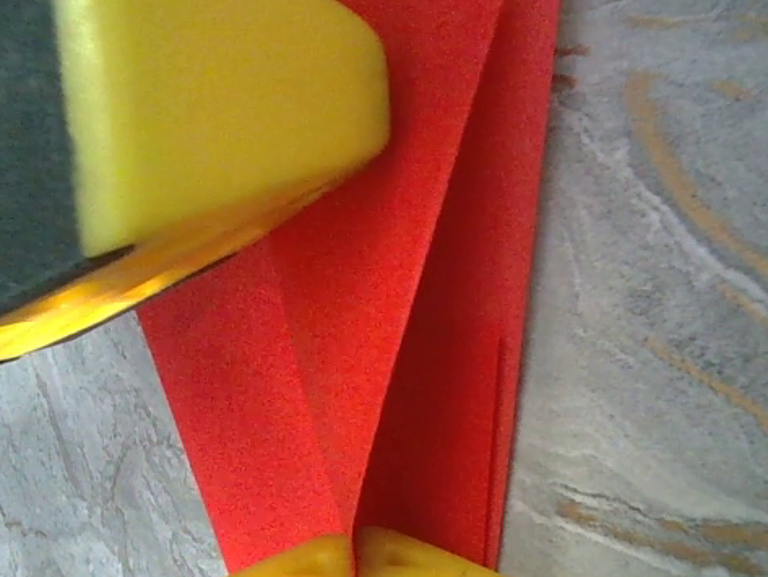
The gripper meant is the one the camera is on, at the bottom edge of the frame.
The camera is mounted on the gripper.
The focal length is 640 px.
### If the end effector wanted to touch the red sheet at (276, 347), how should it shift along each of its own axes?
1.4 cm left, then 2.1 cm up, then 2.9 cm forward.

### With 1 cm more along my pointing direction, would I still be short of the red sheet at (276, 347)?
Yes.

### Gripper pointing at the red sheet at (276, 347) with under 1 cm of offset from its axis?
No.

